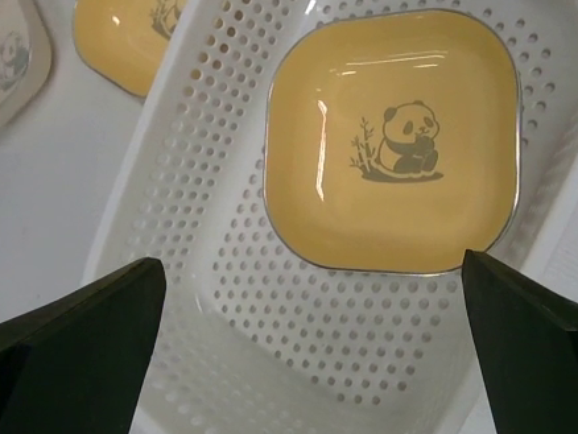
The yellow plate seen at (391, 168) is positioned to the gripper's right.
The white perforated plastic bin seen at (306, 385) lies to the gripper's left.
Moving straight along its axis, the tool tip reaches the level of the yellow plate seen at (391, 168) after 13.0 cm.
Along where the gripper points, the separation between its tips and the white perforated plastic bin is 4.8 cm.
